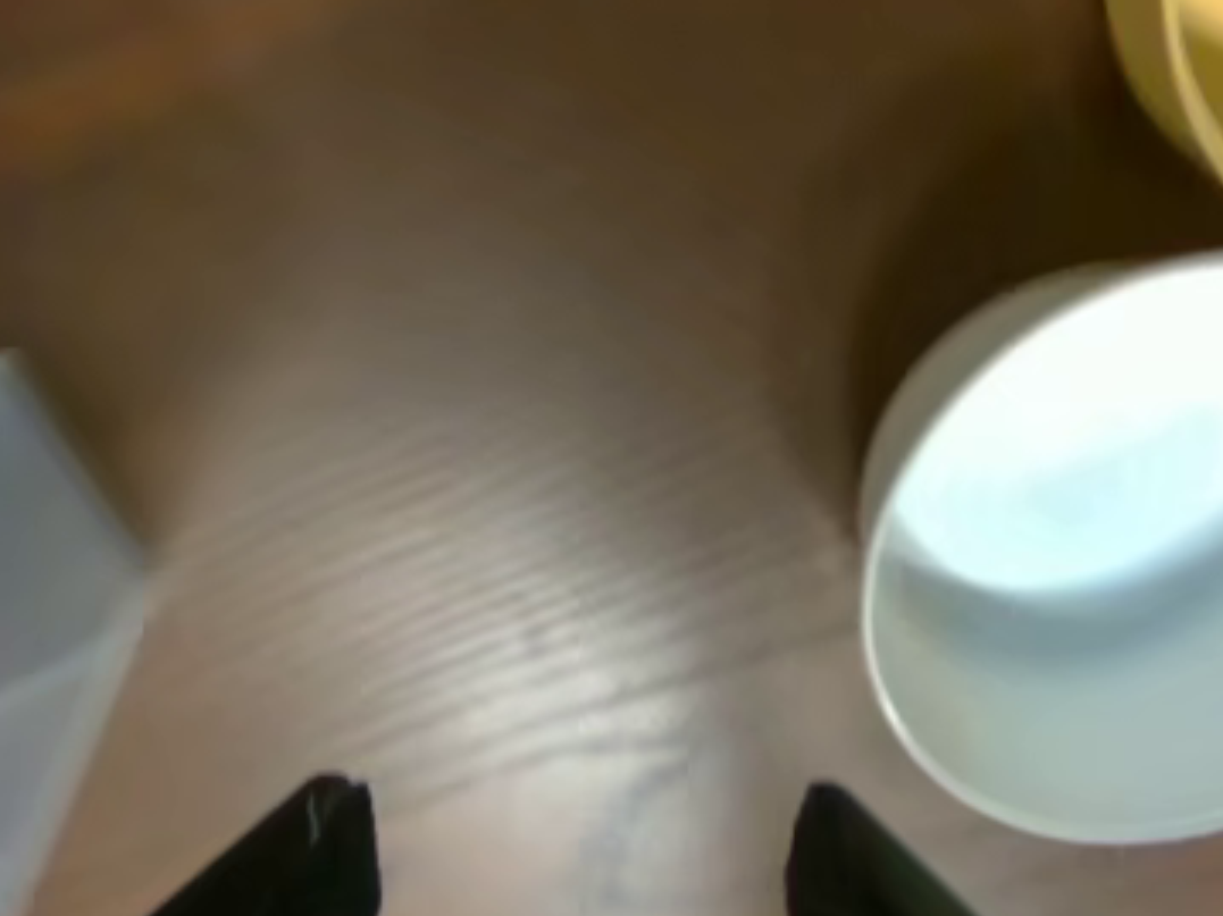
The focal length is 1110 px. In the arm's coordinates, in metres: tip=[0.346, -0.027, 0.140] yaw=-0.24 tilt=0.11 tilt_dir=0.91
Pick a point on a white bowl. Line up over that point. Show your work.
White bowl: pixel (1197, 488)
Where the gripper would land: (542, 404)
Gap right in the picture: about 0.145 m
Gap up in the picture: about -0.019 m
Picture right, in the arm's axes = (cos(yaw), sin(yaw)) = (cos(-0.24), sin(-0.24)) = (0.971, -0.238)
Picture up, in the arm's axes = (-sin(yaw), cos(yaw)) = (0.238, 0.971)
Move = gap right * picture right + gap up * picture up = 0.145 * (0.971, -0.238) + (-0.019) * (0.238, 0.971) = (0.136, -0.053) m
New position = tip + move = (0.346, -0.027) + (0.136, -0.053) = (0.482, -0.080) m
Distance to move = sqrt(0.136^2 + (-0.053)^2) = 0.146 m
Lined up before moving (within 0.02 m)? 0.146 >= 0.02, so no
